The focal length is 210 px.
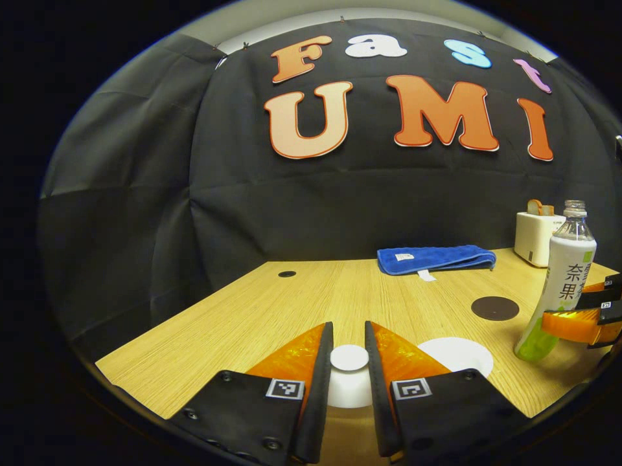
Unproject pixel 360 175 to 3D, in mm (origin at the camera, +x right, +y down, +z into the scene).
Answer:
(146, -200, 598)

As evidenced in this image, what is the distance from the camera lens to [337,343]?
10.52 inches

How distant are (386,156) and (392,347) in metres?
0.601

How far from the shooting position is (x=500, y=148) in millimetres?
390

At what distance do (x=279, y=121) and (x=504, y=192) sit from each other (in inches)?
31.72

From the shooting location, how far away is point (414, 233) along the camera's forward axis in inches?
23.77

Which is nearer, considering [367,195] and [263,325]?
[263,325]

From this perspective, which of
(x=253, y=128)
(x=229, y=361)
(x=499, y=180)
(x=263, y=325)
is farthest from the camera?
(x=253, y=128)

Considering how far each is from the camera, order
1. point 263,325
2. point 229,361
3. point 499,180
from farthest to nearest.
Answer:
point 499,180 > point 263,325 > point 229,361

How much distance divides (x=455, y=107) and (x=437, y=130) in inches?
5.18

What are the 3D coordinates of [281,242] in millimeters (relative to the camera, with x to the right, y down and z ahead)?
(-106, 37, 732)

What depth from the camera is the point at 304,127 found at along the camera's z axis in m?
0.609

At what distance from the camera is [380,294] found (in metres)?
0.428

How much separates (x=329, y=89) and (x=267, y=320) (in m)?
0.769

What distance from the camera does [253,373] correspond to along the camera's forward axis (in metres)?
0.078

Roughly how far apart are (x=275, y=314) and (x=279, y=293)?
111 mm

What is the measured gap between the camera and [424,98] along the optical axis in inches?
17.85

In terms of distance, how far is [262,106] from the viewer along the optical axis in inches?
24.77

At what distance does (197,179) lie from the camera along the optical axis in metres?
0.683

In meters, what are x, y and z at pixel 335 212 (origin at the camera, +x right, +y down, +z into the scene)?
(0.078, -0.074, 0.653)

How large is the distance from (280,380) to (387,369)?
5.2 centimetres

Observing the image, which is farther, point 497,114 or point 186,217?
point 186,217

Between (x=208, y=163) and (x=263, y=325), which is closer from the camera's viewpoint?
(x=263, y=325)
